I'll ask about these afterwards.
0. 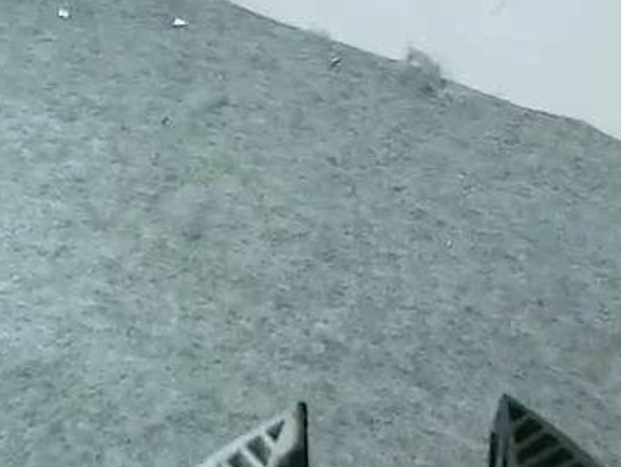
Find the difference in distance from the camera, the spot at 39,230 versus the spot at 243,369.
Around 4.3 cm.
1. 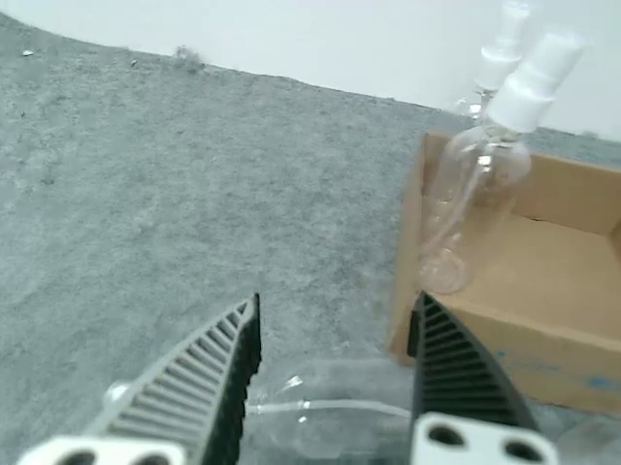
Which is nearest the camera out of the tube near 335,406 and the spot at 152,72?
The tube near 335,406.
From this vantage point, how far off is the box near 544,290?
Around 28.0 cm.
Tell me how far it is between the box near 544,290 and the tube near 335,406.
Around 16.1 cm.
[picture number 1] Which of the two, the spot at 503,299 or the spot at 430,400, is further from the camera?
The spot at 503,299.
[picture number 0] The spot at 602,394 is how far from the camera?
Around 25.0 cm.
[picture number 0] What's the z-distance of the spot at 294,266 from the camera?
Around 28.8 cm.
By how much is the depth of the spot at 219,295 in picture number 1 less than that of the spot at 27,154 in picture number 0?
7.9 cm.
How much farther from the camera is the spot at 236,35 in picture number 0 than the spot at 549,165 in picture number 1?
10.4 cm.
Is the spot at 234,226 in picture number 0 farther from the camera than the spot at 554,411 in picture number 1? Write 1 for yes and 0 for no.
1
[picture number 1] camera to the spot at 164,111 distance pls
Around 39.1 cm.
